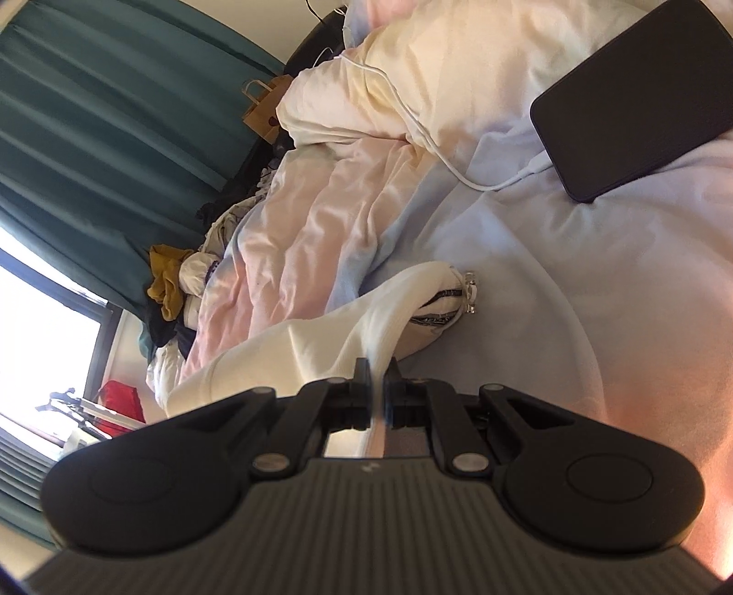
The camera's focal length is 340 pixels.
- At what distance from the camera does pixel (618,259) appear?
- The camera's distance to pixel (618,259) comes out to 13.3 cm.
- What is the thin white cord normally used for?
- charging a device
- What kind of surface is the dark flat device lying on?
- It is lying on rumpled, pastel-coloured bedding.
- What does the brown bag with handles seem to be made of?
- paper
